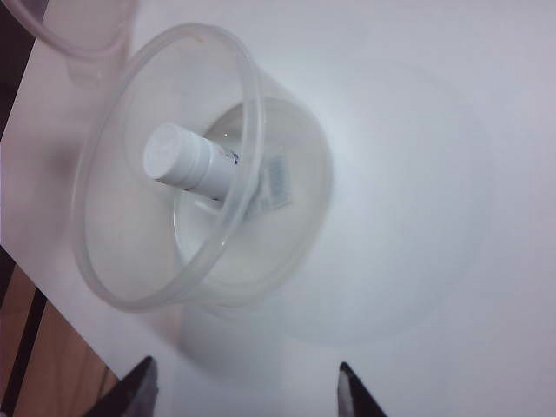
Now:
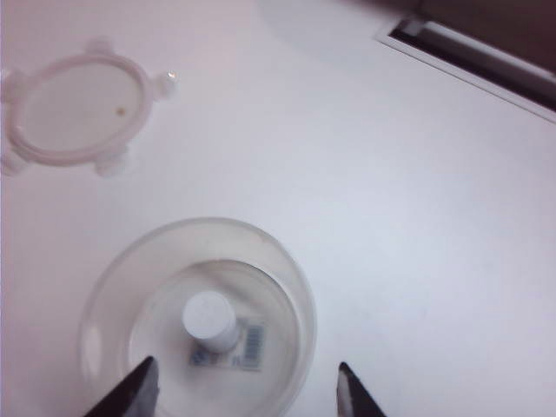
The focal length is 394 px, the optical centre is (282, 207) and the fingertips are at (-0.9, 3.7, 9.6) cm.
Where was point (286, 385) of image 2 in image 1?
[322, 205]
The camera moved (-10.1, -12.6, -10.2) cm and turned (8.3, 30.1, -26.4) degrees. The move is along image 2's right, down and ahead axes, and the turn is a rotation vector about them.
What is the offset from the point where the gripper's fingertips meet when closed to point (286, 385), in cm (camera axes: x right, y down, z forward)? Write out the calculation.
In image 1: (322, 205)
Lens distortion: small
With the camera's turn undone = (322, 205) rotated by (-8.3, -30.1, 26.4) degrees = (93, 233)
Parallax in x = 93 − 286 = -193 px
Pixels from centre = 93 − 282 = -189 px
Depth = (focal length × move right − pixels from centre × move ahead) / parallax = (394 × (-10.1) − (-189) × (-10.2)) / (-193) = (-3979.4 − 1927.8) / (-193) = -5907.2 / (-193) = 30.6 cm
Right of the camera = (x − centre x) × depth / focal length = (286 − 282) × 30.6 / 394 = 0.3 cm
Down from the camera = (y − centre y) × depth / focal length = (385 − 207) × 30.6 / 394 = 13.8 cm
Offset = (right, down, depth) − fingertips = (0.3, 13.8, 30.6) − (-0.9, 3.7, 9.6) = (1.2, 10.1, 21.0) cm
Would closing now pinch that exact spot? no
